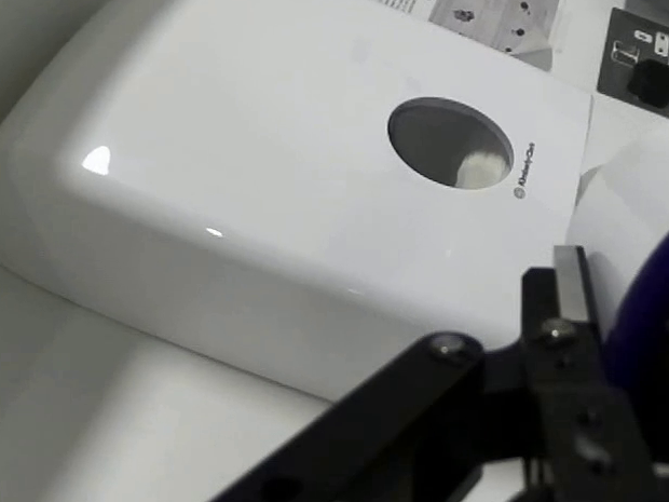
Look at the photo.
Could you check if the paper dispenser at (276, 174) is closer to the camera than 90 cm?
A. No B. Yes
B

How far is pixel (114, 303) from where the picture was taken?
A. 10.3 cm B. 49.0 cm C. 22.5 cm
B

Pixel (477, 303) further away than pixel (404, 100)?
A. No B. Yes
A

Where along the depth axis is pixel (338, 374), counting from the camera?
A. 26.2 cm B. 46.1 cm
B

depth of pixel (509, 363)
A. 6.2 cm B. 12.9 cm
B

At what distance from the camera does pixel (134, 374) appear?
A. 27.6 cm B. 49.0 cm
B

Looking at this photo, what's the depth of pixel (448, 159)?
A. 45.9 cm B. 24.6 cm
A

